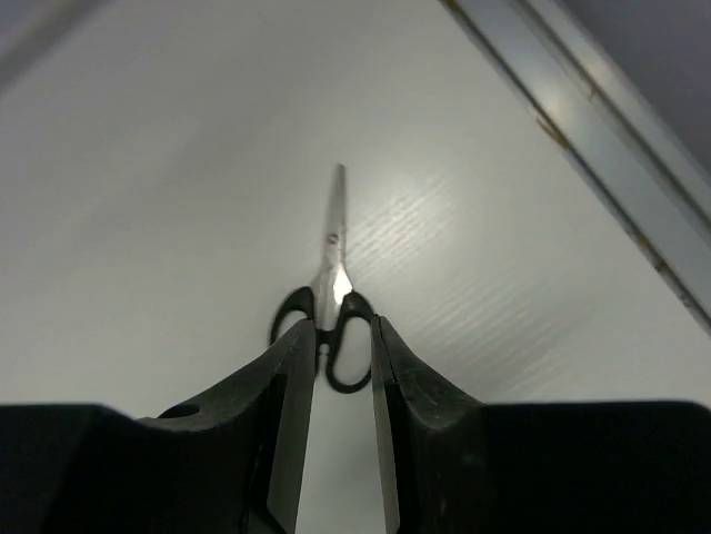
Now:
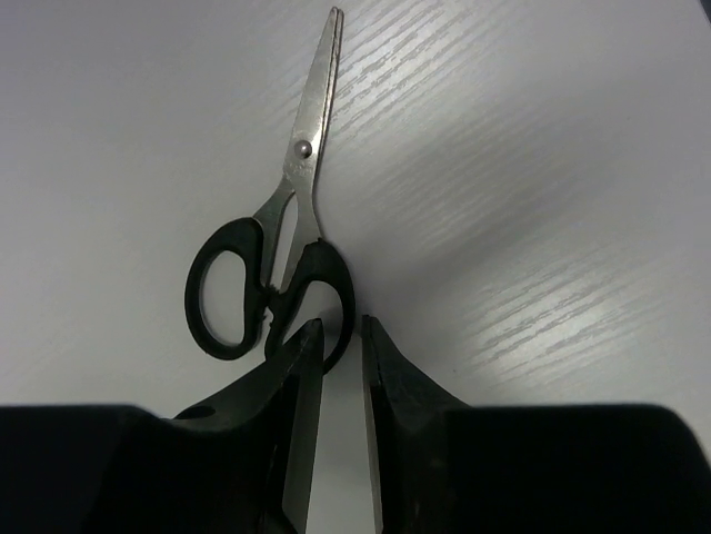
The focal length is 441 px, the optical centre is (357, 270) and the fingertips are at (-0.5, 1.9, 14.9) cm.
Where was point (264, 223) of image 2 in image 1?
[314, 286]
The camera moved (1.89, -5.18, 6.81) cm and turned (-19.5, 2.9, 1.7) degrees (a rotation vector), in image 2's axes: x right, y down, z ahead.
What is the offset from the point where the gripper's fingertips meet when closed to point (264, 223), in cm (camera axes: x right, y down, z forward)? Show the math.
Match in image 1: (314, 286)
Lens distortion: small
Without the rotation = (314, 286) rotated by (19.5, -2.9, -1.7) degrees = (287, 133)
Disparity in y = 133 − 223 = -90 px
Pixels from centre = 133 − 270 = -137 px
Depth = (focal length × move down − pixels from centre × move ahead) / disparity = (441 × (-5.18) − (-137) × 6.81) / (-90) = (-2284.38 − (-932.97)) / (-90) = -1351.41 / (-90) = 15.0 cm
Right of the camera = (x − centre x) × depth / focal length = (264 − 357) × 15.0 / 441 = -3.2 cm
Down from the camera = (y − centre y) × depth / focal length = (223 − 270) × 15.0 / 441 = -1.6 cm
Offset = (right, down, depth) − fingertips = (-3.2, -1.6, 15.0) − (-0.5, 1.9, 14.9) = (-2.7, -3.5, 0.1) cm
Would the fingertips close on that exact spot? no
